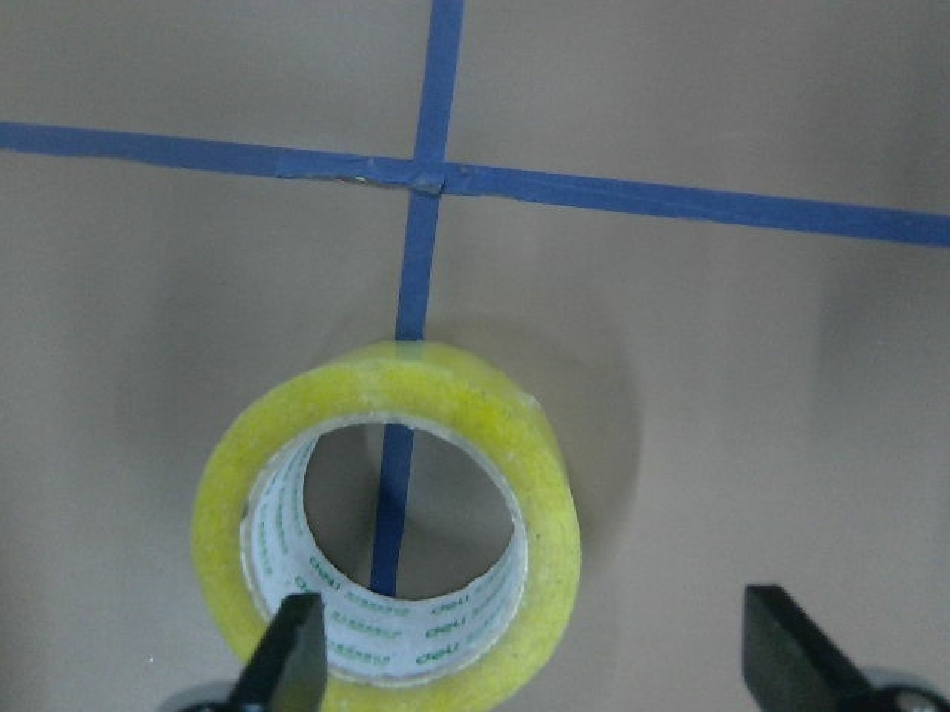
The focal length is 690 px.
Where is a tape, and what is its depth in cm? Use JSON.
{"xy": [453, 651], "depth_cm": 20.9}
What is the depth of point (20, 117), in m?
0.24
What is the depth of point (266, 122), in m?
0.23
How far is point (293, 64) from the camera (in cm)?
23.0
